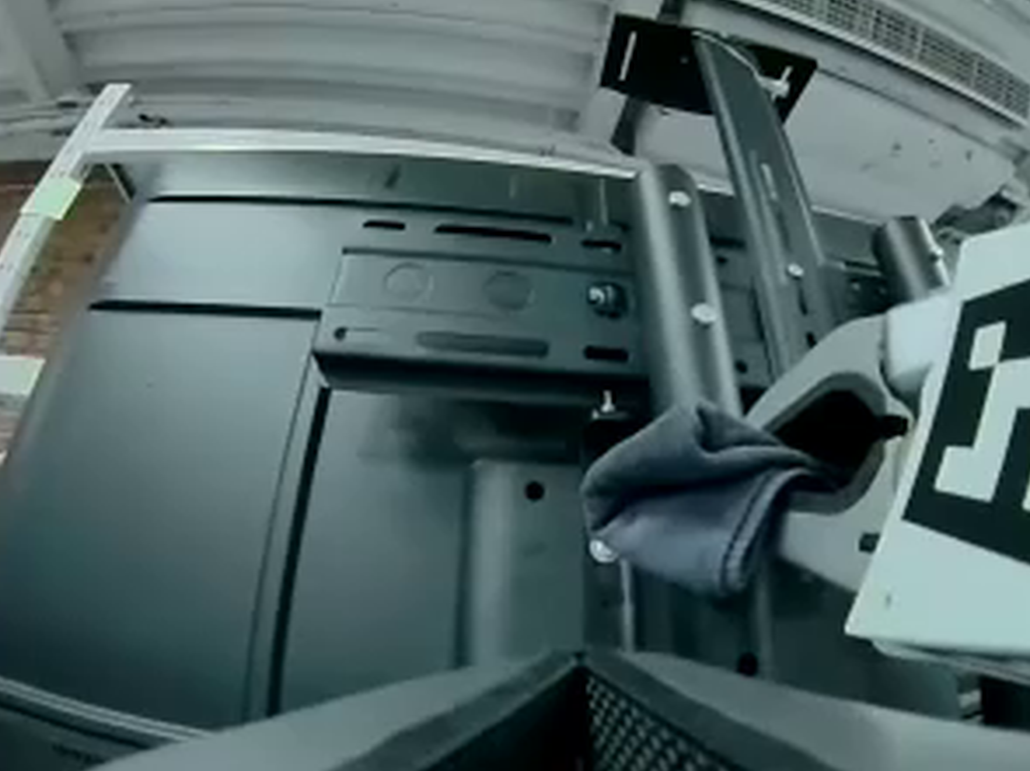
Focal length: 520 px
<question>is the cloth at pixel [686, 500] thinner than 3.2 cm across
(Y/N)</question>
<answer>N</answer>
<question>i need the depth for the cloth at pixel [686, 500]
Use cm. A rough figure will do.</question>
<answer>19</answer>
